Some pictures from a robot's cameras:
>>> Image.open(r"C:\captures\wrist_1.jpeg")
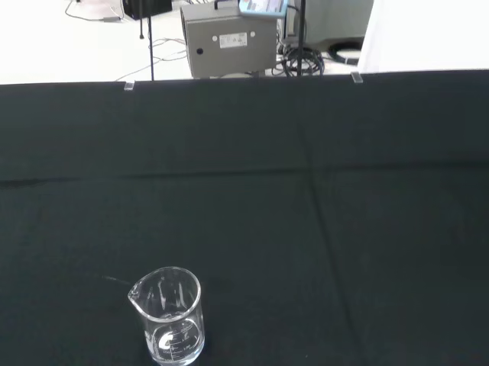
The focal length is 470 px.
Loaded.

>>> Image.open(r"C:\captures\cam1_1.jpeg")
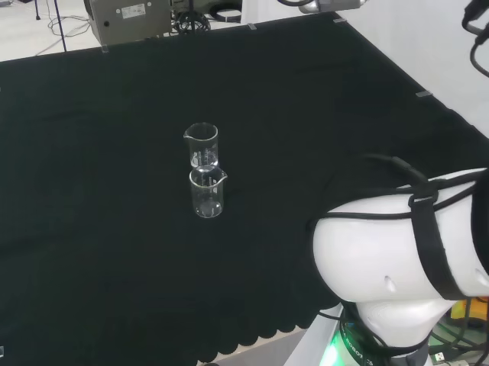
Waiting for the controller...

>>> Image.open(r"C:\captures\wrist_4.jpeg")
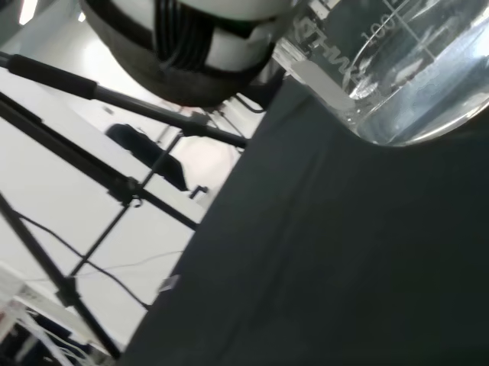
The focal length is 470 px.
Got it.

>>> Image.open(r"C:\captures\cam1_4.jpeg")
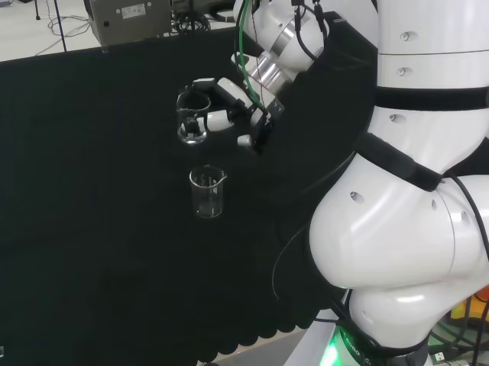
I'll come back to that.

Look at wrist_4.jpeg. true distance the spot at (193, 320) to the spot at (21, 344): 288.6 cm
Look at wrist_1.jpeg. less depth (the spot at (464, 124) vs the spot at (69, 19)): The spot at (464, 124)
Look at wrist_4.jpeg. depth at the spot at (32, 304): 226.1 cm
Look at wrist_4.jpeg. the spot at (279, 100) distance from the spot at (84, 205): 154.5 cm
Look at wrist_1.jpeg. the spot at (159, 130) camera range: 88.7 cm
